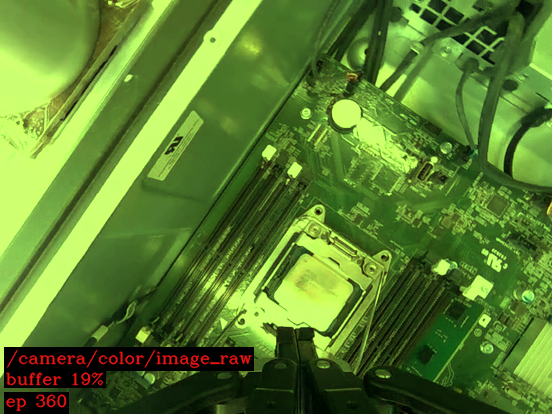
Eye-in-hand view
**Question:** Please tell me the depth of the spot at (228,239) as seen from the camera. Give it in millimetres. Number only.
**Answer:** 238

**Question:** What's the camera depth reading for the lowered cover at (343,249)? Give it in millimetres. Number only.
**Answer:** 232

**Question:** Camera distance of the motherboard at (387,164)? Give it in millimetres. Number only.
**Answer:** 239

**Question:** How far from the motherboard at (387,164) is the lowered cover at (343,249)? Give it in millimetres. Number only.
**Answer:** 68

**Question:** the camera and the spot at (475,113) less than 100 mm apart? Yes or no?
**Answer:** No

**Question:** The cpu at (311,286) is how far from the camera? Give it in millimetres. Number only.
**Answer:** 230

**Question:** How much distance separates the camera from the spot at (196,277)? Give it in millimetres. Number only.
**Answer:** 241

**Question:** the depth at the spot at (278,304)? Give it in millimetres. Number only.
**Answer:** 231

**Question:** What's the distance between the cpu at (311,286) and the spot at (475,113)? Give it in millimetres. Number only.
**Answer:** 176

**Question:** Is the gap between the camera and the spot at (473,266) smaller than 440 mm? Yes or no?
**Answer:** Yes

